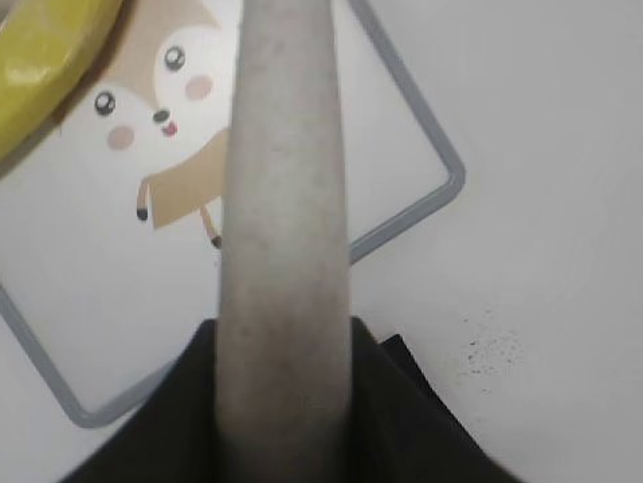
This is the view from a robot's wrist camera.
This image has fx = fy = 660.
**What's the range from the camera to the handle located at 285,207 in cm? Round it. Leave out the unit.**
9

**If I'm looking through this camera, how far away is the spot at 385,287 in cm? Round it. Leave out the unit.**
33

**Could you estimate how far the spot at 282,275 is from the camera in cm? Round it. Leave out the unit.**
9

